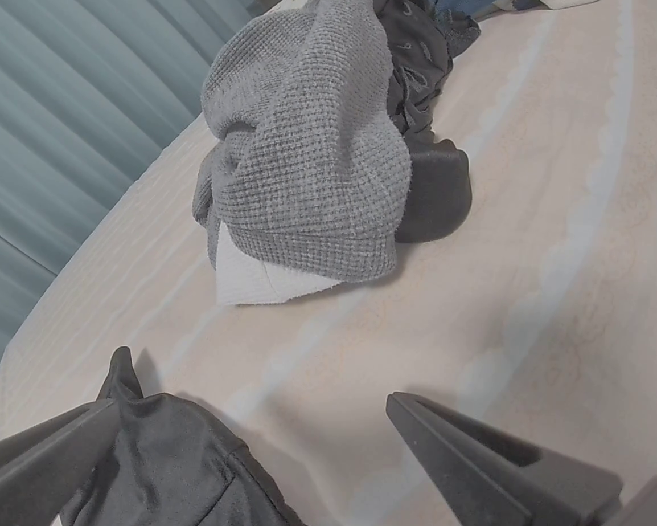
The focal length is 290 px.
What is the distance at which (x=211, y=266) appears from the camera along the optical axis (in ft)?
0.782

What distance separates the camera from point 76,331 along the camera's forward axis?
354mm

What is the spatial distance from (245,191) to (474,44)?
28.1 cm

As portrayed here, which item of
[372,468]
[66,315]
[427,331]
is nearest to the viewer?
[372,468]

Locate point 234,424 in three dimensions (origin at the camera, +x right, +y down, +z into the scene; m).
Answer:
(-0.045, 0.086, 0.138)

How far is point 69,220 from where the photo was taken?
956 mm

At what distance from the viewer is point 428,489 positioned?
0.296 feet

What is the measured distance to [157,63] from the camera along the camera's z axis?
0.942 metres

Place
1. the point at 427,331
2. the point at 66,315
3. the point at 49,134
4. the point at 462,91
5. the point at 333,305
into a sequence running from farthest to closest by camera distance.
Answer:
1. the point at 49,134
2. the point at 66,315
3. the point at 462,91
4. the point at 333,305
5. the point at 427,331

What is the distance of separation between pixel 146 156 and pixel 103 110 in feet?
0.906

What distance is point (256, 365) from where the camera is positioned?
156 millimetres

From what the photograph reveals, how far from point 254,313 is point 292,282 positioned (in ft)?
0.169

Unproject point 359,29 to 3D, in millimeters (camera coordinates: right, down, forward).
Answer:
(24, -127, 140)

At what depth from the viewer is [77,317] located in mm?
390

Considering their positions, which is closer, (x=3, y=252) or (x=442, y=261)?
(x=442, y=261)

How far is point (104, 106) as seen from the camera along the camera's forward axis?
0.881m

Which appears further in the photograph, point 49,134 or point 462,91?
point 49,134

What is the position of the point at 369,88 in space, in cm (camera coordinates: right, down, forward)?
(2.5, -8.7, 14.0)

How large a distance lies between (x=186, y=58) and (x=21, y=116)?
0.757 meters

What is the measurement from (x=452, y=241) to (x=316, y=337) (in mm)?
83

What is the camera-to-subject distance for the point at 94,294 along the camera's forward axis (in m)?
0.400

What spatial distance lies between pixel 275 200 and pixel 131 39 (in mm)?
1367

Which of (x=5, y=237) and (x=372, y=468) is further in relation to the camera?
(x=5, y=237)
